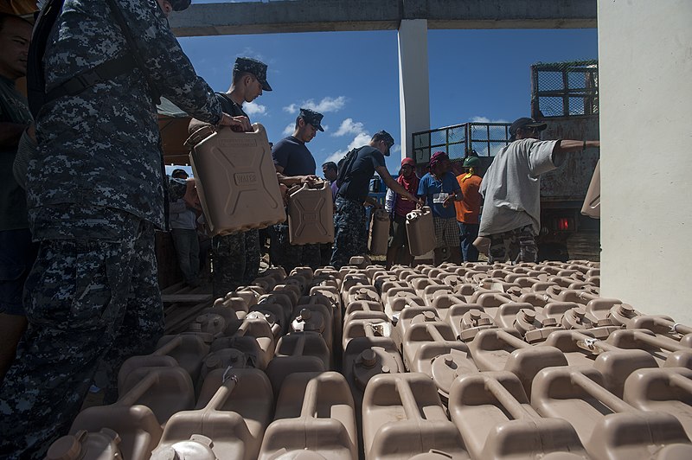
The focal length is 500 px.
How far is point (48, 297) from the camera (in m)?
1.569
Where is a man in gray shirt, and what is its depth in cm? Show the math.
Location: (520, 190)
Endpoints: (497, 261), (542, 123)
Apparent span = √((542 - 497)² + (261 - 123)²) = 145 px
Physical span ≈ 107.7 cm
Distance from the camera = focal length · physical span / apparent span = 500 · 107.7 / 145 = 371.4 cm
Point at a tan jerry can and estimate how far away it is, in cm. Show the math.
Location: (235, 179)
Endpoints: (216, 130), (255, 227)
Apparent span = √((255 - 216)² + (227 - 130)²) = 105 px
Physical span ≈ 49.3 cm
Distance from the camera = focal length · physical span / apparent span = 500 · 49.3 / 105 = 234.8 cm
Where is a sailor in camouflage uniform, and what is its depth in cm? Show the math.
Location: (238, 244)
Endpoints: (231, 290), (243, 57)
Apparent span = √((243 - 231)² + (290 - 57)²) = 233 px
Physical span ≈ 147.4 cm
Distance from the camera = focal length · physical span / apparent span = 500 · 147.4 / 233 = 316.3 cm
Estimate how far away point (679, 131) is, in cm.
200.4
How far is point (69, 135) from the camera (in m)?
1.674
